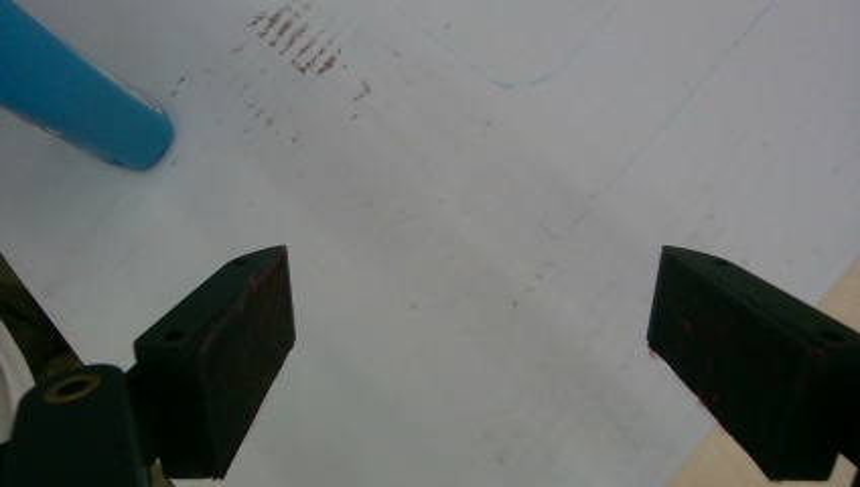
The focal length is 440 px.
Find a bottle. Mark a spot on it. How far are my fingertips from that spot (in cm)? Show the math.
Where the fingertips would meet: pixel (463, 277), depth ≈ 11.2 cm
Bottle: pixel (82, 96), depth ≈ 20.5 cm
Forward = object depth - fingertip depth = 20.5 - 11.2 = 9.3 cm
Right of the fingertips ≈ -17.1 cm
Down from the fingertips ≈ -7.8 cm
Total distance = sqrt(forward^2 + right^2 + down^2) = sqrt(9.3^2 + (-17.1)^2 + (-7.8)^2) = 21.0 cm
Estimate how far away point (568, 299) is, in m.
0.229
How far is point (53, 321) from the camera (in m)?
0.250
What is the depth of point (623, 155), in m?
0.242
